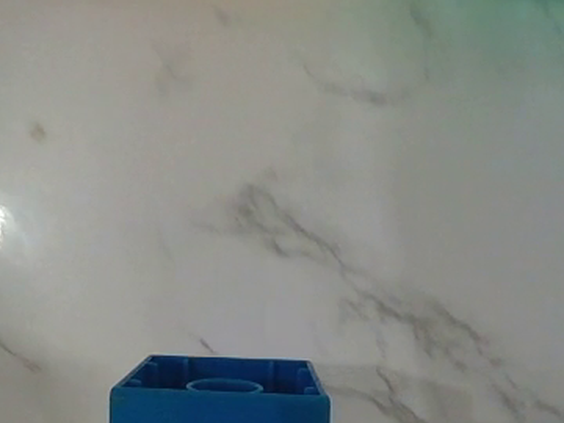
the depth at the spot at (343, 124)? Reply in plain English. 15.4 centimeters.
the depth at the spot at (108, 347)? Reply in plain English. 14.8 centimeters.
the depth at the spot at (146, 315)? Reply in plain English. 14.9 centimeters.
the depth at the spot at (119, 27)? Reply in plain English. 15.9 centimeters.
the depth at the spot at (146, 209)? Reply in plain English. 15.2 centimeters.
the depth at the spot at (166, 381)? Reply in plain English. 11.2 centimeters.
What is the distance between the camera and the spot at (281, 323)? Reply in plain English. Close to 14.8 centimeters.
